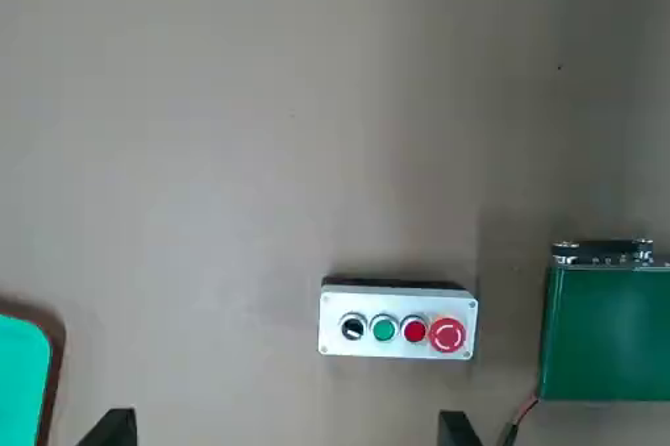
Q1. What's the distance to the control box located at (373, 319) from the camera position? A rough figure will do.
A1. That's 55 cm.

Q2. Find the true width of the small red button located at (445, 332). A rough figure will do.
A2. It measures about 4 cm.

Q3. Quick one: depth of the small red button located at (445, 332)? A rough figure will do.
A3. Maybe 54 cm.

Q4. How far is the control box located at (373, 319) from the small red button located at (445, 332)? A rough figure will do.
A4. That's roughly 8 cm.

